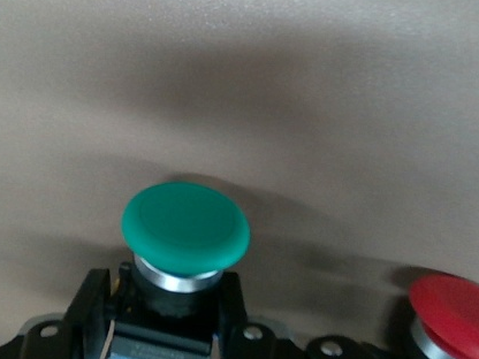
Question: Suppose a haze effect is added that grows stronger toward the top of the picture; which of the green-capped button at (x=181, y=226) or the red-capped button at (x=470, y=323) looks hazier?
Answer: the green-capped button

Question: Which way, leftward or rightward in the camera's view, must the red-capped button at (x=470, y=323) be slid to knock into the green-capped button at (x=181, y=226)?
Answer: leftward

Question: To make space for a caption beside the green-capped button at (x=181, y=226), away from the red-capped button at (x=470, y=323), should the image be padded on the right or left edge?
Answer: left

